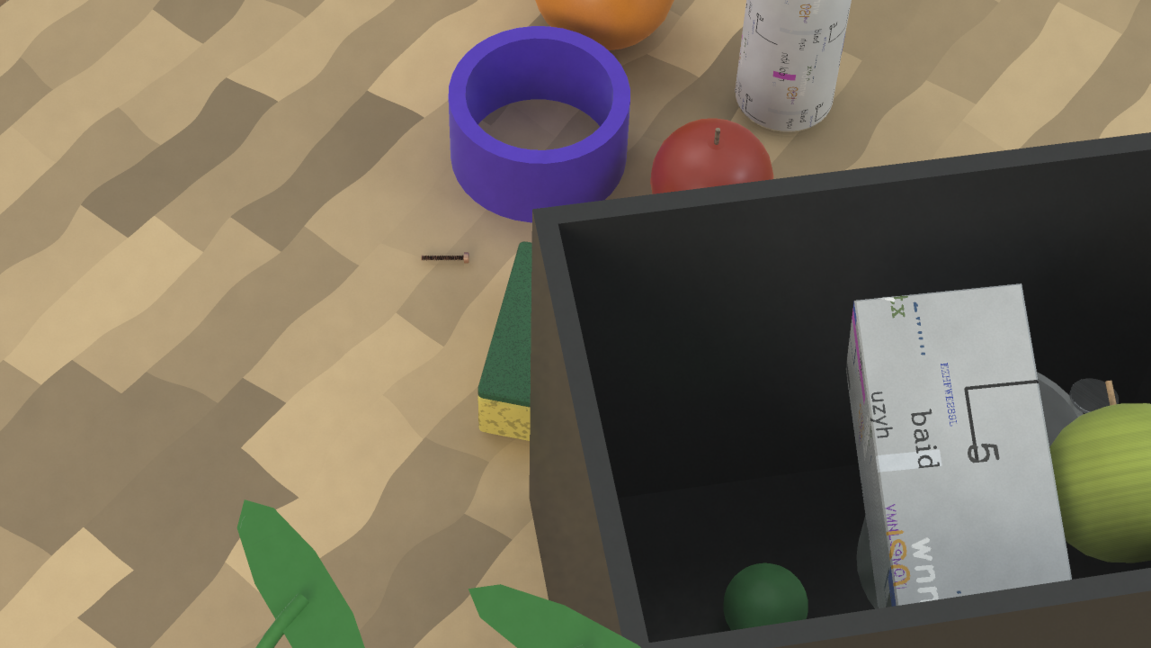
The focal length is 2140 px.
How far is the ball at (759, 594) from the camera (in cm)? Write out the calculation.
Physical span: about 3.5 cm
Edges: (724, 600), (803, 588)
Span in the image = sqrt((803 - 724)^2 + (600 - 588)^2) = 80 px
Depth = focal length * physical span / span in the image = 2140 * 3.5 / 80 = 93.6 cm
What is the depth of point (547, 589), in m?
0.985
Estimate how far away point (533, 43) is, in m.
1.124
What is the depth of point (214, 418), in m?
1.037
